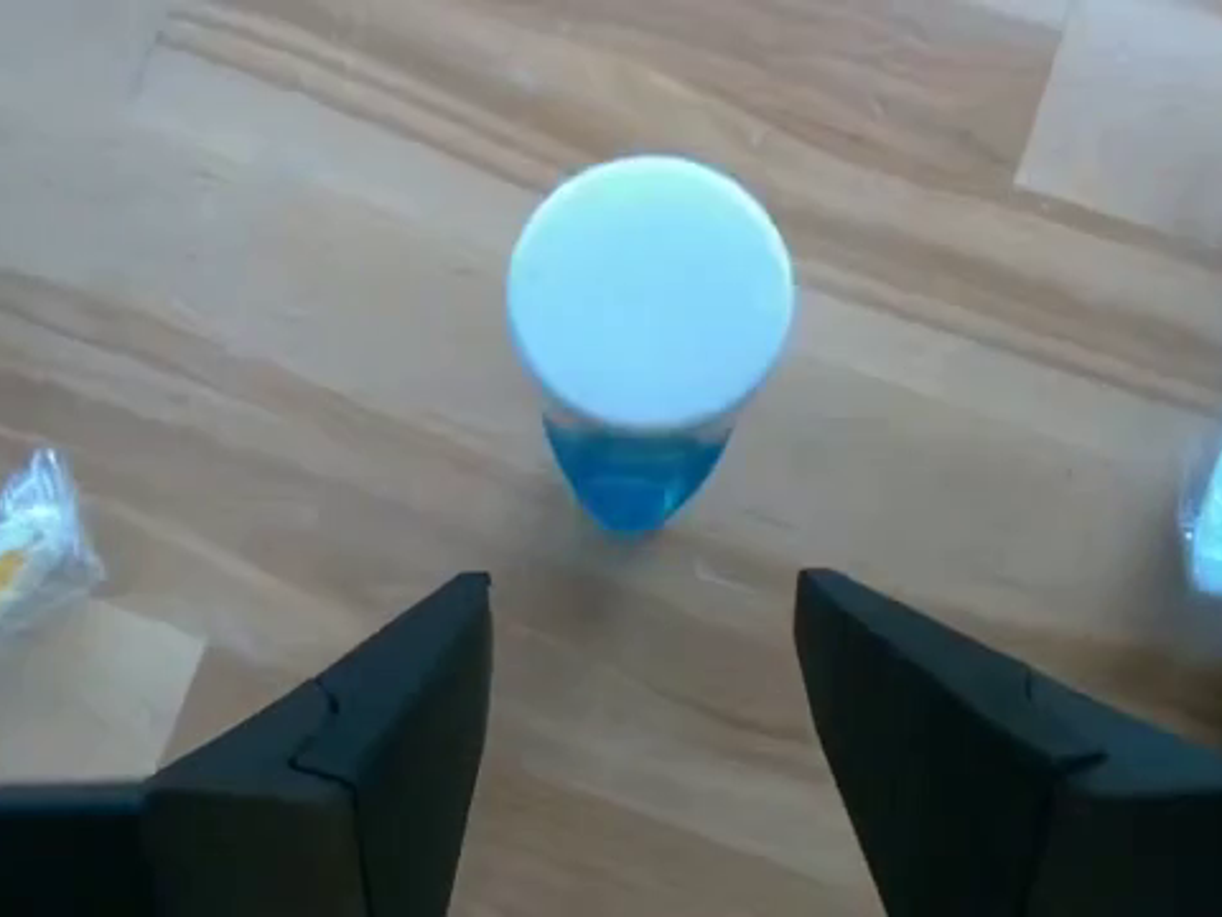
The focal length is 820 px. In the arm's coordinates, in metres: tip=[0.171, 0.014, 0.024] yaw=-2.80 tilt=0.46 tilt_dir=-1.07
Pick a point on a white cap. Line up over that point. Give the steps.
White cap: at (650, 322)
Going straight down, the gripper lands at: (655, 579)
Gap right in the picture: about -0.002 m
Gap up in the picture: about 0.024 m
Picture right, in the arm's axes = (cos(yaw), sin(yaw)) = (cos(-2.80), sin(-2.80)) = (-0.942, -0.335)
Picture up, in the arm's axes = (-sin(yaw), cos(yaw)) = (0.335, -0.942)
Move = gap right * picture right + gap up * picture up = -0.002 * (-0.942, -0.335) + 0.024 * (0.335, -0.942) = (0.010, -0.022) m
New position = tip + move = (0.171, 0.014) + (0.010, -0.022) = (0.181, -0.008) m
Length of the move = sqrt(0.010^2 + (-0.022)^2) = 0.024 m
Lined up to begin with (within 0.02 m)? 0.024 >= 0.02, so no
